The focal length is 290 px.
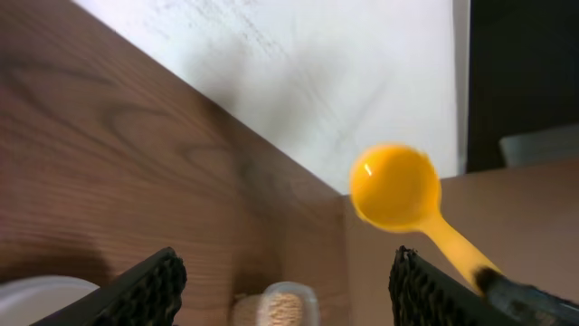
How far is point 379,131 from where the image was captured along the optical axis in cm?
60.0

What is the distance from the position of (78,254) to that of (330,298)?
0.639 meters

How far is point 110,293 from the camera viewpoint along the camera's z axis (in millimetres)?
64

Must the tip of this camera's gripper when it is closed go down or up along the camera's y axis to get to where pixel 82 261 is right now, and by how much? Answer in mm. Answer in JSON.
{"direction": "down", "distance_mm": 56}

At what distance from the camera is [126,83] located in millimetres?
345

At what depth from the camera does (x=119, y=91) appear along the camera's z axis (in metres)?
0.335

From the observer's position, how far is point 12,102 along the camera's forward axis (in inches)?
9.57

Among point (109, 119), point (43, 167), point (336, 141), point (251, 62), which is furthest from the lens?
point (336, 141)

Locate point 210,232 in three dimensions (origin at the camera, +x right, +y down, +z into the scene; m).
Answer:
(-0.116, 0.099, 0.421)

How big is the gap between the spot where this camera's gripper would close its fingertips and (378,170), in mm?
162

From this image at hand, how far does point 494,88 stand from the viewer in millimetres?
538

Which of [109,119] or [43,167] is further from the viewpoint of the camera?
[109,119]

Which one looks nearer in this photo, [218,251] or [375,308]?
[218,251]

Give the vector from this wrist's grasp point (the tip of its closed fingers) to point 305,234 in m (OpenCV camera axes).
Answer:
(0.035, 0.136, 0.610)

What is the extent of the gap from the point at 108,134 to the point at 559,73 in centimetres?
71.3

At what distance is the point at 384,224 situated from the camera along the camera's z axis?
22.2 cm

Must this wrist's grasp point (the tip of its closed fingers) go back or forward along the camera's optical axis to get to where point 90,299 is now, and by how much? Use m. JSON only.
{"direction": "back", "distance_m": 0.034}

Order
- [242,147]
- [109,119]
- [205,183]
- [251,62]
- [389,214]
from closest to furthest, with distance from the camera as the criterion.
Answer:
[389,214] → [109,119] → [251,62] → [205,183] → [242,147]

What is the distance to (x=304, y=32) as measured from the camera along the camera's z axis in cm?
35.8

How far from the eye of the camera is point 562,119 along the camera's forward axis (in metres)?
0.655

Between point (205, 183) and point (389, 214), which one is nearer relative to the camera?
point (389, 214)

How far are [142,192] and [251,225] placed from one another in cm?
22.1

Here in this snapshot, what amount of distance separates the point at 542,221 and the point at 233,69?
0.818 metres

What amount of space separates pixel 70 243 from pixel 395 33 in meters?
0.418

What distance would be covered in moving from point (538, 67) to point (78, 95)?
2.229ft

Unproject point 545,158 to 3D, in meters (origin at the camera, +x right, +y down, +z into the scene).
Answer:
(0.670, -0.014, 0.764)

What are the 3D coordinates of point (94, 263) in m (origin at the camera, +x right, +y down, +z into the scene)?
(-0.185, 0.095, 0.274)
